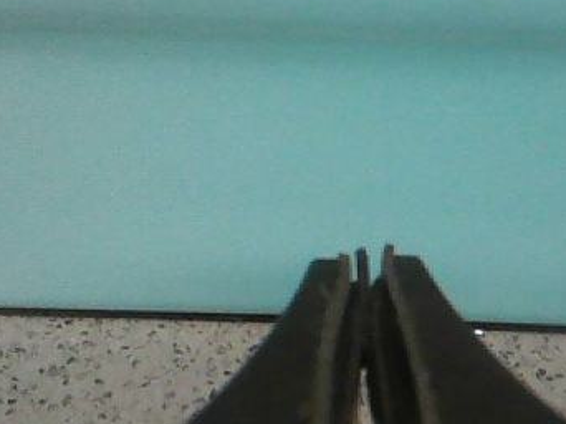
Q: How far is pixel (285,67) to pixel (134,279)?
a: 8.0 centimetres
b: 1.9 centimetres
c: 3.9 centimetres
A: a: 8.0 centimetres
Q: By how much does the camera's distance to pixel (48,376) exceed its distance to pixel (427,45)?
a: 3.0 centimetres
b: 4.3 centimetres
A: b: 4.3 centimetres
Q: Camera-to-pixel (55,234) range?
a: 4.7 centimetres
b: 7.9 centimetres
c: 13.5 centimetres
d: 22.9 centimetres
A: d: 22.9 centimetres
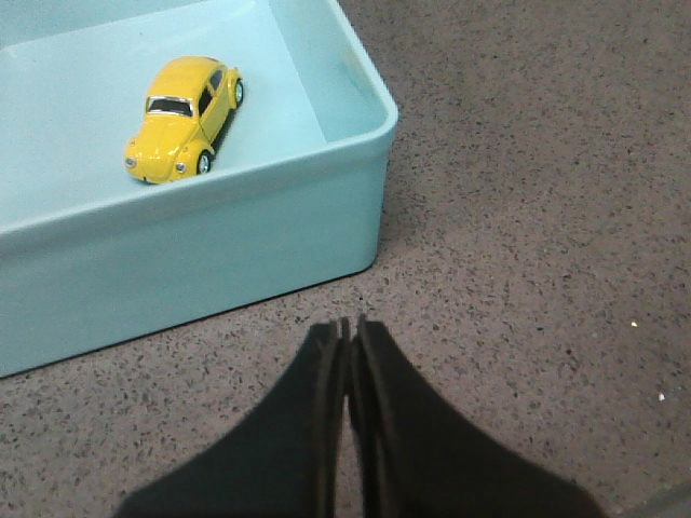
Q: How far is pixel (483,70) to pixel (375,400)?
a: 34.2 centimetres
b: 56.5 centimetres
A: a: 34.2 centimetres
Q: Camera-to-pixel (252,231) range?
a: 44.7 centimetres
b: 22.3 centimetres
A: b: 22.3 centimetres
